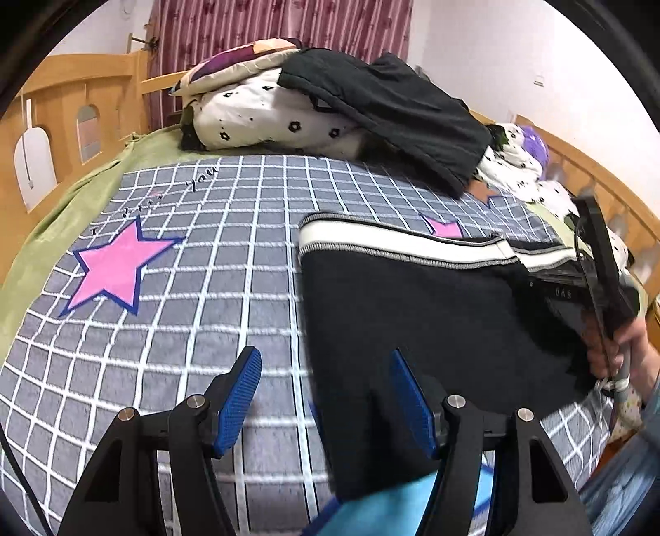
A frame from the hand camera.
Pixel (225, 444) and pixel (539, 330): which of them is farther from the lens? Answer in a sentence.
Pixel (539, 330) is further away.
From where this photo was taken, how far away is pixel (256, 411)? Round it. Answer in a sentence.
Pixel (256, 411) sits about 15 cm away.
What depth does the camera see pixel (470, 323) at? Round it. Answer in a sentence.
It's about 21 cm away.
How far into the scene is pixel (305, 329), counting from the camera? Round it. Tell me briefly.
19 cm.
